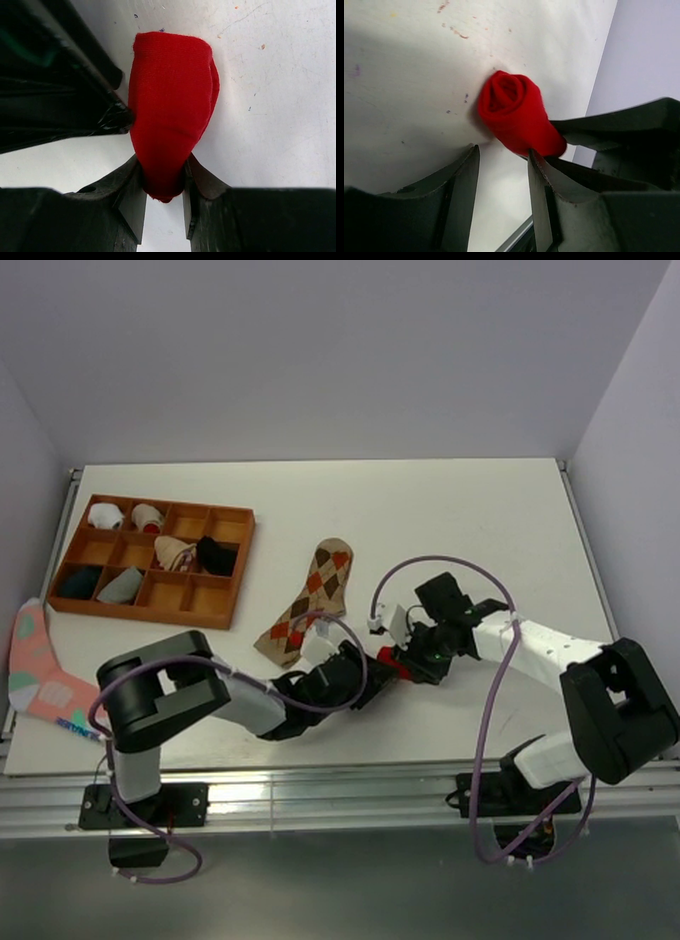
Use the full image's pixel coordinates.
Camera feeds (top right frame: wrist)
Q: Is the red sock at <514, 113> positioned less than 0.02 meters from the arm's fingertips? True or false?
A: false
